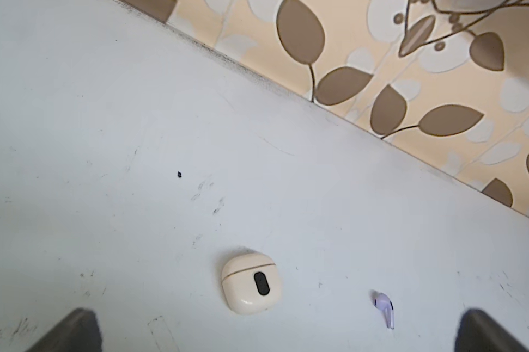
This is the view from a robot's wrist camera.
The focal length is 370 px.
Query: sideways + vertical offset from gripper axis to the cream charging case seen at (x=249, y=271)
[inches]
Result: Left by 0.9 in, down by 6.2 in
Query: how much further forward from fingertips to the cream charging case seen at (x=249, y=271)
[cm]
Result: 16.4 cm
